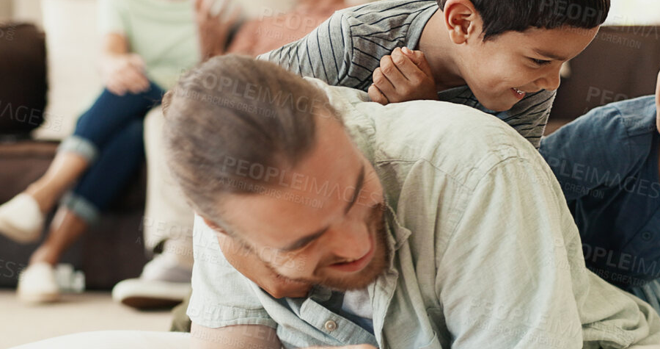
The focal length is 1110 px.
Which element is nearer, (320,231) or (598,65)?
(320,231)

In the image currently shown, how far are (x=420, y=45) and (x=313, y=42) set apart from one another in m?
0.15

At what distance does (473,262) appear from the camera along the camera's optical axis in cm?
109

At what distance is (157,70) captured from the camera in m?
3.44

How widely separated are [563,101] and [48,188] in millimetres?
1467

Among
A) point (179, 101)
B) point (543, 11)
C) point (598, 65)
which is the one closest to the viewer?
point (179, 101)

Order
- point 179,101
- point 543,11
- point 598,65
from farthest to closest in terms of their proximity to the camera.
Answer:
point 598,65, point 543,11, point 179,101

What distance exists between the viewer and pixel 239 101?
95cm

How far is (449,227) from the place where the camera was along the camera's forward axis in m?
1.10

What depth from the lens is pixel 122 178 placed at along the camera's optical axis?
10.6 feet

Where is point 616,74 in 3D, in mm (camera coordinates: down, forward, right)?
(-269, 3039, 773)

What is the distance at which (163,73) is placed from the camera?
3432mm

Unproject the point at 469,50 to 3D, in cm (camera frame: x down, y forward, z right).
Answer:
(-15, 137, 17)

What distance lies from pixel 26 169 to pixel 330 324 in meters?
2.34

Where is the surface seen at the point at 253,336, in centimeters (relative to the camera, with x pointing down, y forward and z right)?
(18, 126, -9)

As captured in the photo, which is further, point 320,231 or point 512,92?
point 512,92

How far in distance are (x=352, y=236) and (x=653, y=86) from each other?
6.91 feet

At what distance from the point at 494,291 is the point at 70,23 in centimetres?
312

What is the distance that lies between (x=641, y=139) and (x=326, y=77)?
48 centimetres

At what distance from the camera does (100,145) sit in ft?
10.5

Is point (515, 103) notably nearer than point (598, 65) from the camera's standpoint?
Yes

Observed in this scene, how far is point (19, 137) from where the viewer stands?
11.9 feet

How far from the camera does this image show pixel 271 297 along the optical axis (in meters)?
1.19
